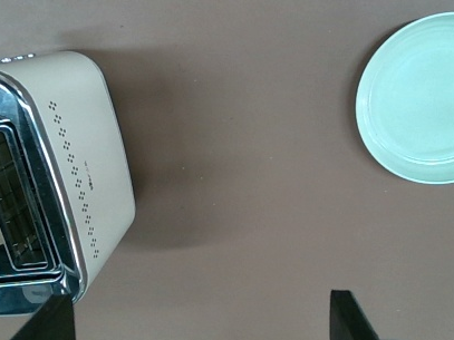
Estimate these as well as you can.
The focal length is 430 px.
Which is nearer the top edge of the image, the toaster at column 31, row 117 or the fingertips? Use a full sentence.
The toaster at column 31, row 117 is nearer the top of the image than the fingertips.
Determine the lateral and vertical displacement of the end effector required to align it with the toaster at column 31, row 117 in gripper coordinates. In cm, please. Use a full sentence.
In the tool frame, pointing the fingers straight at the toaster at column 31, row 117 calls for a shift of 16.3 centimeters to the left and 6.2 centimeters up.
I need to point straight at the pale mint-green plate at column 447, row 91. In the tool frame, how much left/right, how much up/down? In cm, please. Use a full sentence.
The sideways and vertical offset from the gripper's axis to the pale mint-green plate at column 447, row 91 is 26.1 centimeters to the right and 8.7 centimeters up.
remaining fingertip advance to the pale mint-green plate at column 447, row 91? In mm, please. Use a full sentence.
The forward distance from the fingertips along the gripper's axis to the pale mint-green plate at column 447, row 91 is 347 millimeters.
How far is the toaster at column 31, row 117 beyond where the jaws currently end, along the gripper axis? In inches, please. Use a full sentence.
The gripper's remaining advance to be level with the toaster at column 31, row 117 is 8.4 inches.
